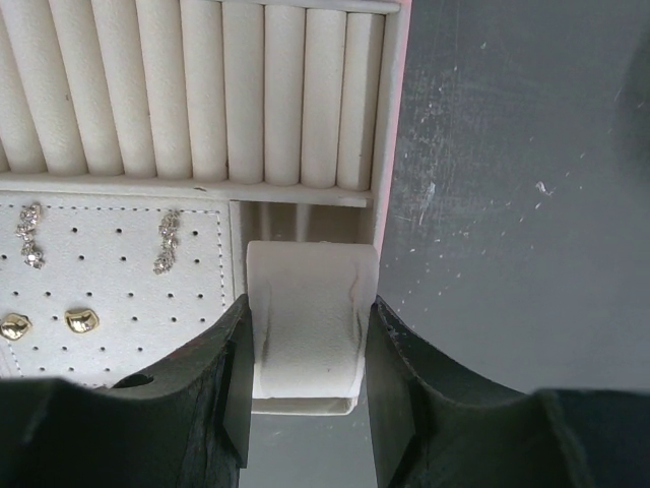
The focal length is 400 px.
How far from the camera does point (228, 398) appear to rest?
0.08 m

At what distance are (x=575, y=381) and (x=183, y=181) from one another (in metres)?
0.32

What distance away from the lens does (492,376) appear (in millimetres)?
295

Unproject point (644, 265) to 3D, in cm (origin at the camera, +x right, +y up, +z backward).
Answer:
(20.7, -1.2, -25.4)

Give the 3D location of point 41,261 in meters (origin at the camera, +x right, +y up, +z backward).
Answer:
(-0.110, -0.006, -0.153)

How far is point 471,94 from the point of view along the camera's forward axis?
203 mm

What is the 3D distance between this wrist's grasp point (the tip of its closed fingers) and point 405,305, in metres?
0.13

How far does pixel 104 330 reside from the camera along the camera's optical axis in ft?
0.56

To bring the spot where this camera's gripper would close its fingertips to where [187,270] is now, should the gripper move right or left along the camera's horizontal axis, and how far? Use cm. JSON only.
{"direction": "left", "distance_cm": 5.1}

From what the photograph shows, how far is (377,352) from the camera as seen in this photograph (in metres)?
0.10

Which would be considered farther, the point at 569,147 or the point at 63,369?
the point at 569,147

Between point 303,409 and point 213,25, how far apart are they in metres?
0.16

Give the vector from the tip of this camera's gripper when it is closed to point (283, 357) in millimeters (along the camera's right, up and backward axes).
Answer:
(-10, -16, 17)

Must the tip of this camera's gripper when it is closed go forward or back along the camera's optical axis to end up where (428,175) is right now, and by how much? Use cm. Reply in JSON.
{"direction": "forward", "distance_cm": 7.3}

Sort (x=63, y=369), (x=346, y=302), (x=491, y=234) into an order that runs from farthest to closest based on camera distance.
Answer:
(x=491, y=234)
(x=63, y=369)
(x=346, y=302)

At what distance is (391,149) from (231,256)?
0.239 feet

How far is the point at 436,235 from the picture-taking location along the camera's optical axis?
9.42 inches

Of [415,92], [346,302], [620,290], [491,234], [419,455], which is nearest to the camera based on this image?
[419,455]

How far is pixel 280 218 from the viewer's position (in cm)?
16.2

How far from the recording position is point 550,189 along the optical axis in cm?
22.8

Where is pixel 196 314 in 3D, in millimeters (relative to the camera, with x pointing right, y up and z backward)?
(-54, -28, -168)

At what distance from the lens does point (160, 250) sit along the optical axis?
15.4 cm

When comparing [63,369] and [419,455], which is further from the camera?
[63,369]

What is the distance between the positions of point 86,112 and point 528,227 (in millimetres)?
232

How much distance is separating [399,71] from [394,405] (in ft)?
0.32

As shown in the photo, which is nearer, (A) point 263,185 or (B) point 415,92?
(A) point 263,185

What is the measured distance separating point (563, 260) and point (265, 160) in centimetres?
20.6
